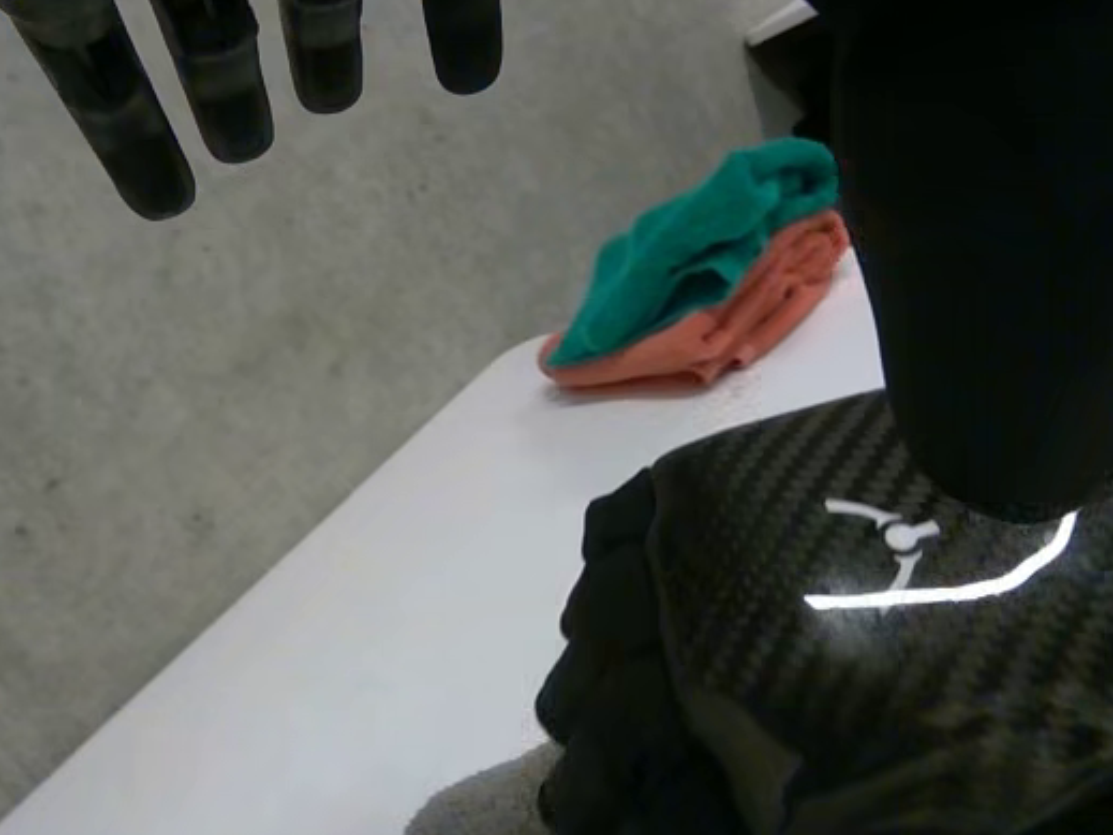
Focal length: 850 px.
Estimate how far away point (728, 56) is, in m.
1.560
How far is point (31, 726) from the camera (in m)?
0.592
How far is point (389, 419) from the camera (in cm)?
86.5
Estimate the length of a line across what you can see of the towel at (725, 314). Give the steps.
Physical size ≈ 22.9 cm
Opposite edges: (572, 387), (837, 262)
Size in pixels = √((837 - 572)² + (387 - 262)²) = 293 px
